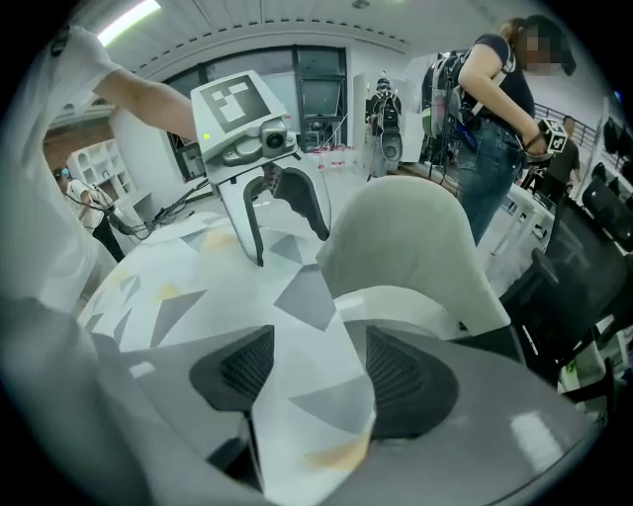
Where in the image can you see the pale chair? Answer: (416, 247)
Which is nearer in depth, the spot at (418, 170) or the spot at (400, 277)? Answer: spot at (400, 277)
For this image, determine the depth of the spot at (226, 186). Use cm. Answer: 13.1
